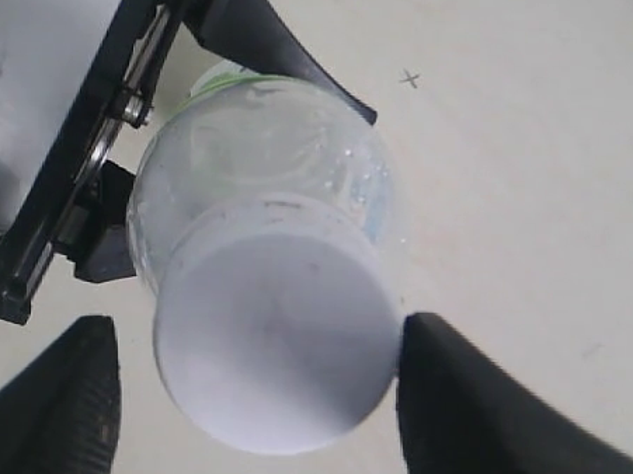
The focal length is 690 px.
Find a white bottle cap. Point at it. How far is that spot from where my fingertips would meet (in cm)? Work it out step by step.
Where the fingertips would meet: at (262, 367), depth ≈ 12.0 cm
White bottle cap: at (278, 337), depth ≈ 10.8 cm
Ahead = object depth − fingertip depth = 10.8 − 12.0 = -1.2 cm
Right of the fingertips ≈ 0.2 cm
Down from the fingertips ≈ -0.8 cm
Total distance = √(ahead² + right² + down²) = √((-1.2)² + 0.2² + (-0.8)²) = 1.5 cm
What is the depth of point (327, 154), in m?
0.145
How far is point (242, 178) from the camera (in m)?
0.141
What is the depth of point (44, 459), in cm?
8.2
